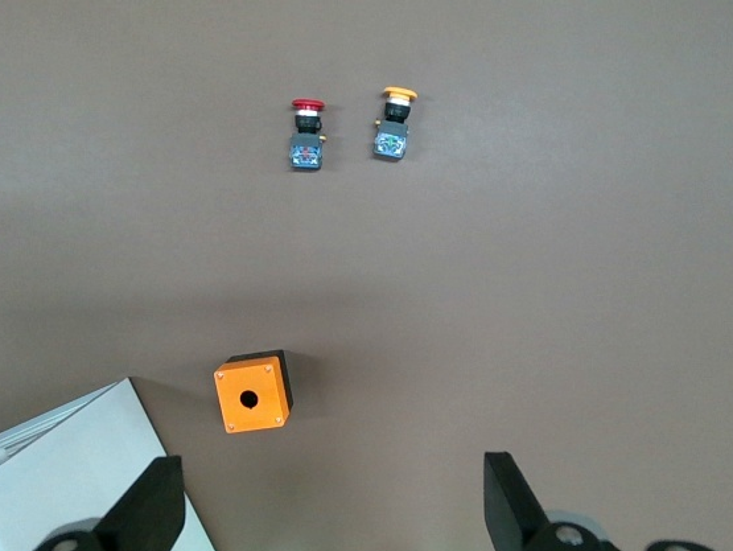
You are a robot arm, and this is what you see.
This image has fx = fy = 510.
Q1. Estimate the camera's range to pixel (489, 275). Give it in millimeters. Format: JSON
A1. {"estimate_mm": 631}

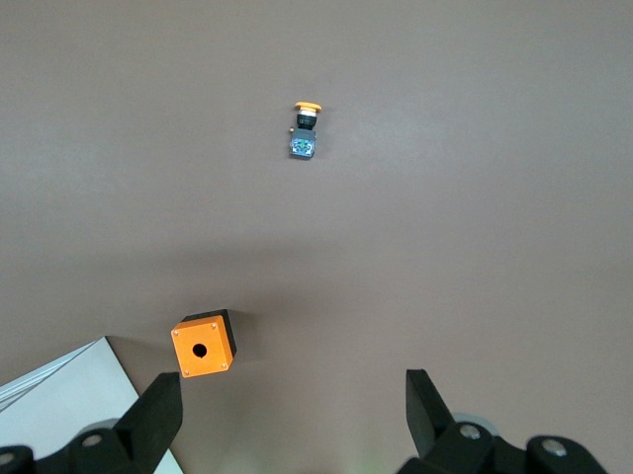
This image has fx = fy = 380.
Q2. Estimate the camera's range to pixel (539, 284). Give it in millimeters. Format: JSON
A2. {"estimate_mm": 619}

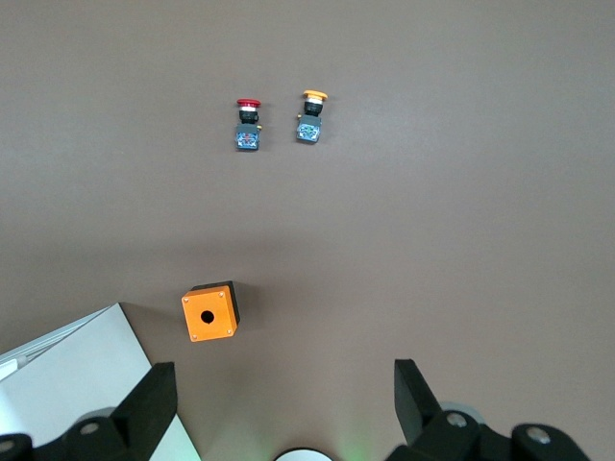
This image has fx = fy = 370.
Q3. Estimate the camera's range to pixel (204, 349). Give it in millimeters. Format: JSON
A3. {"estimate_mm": 682}

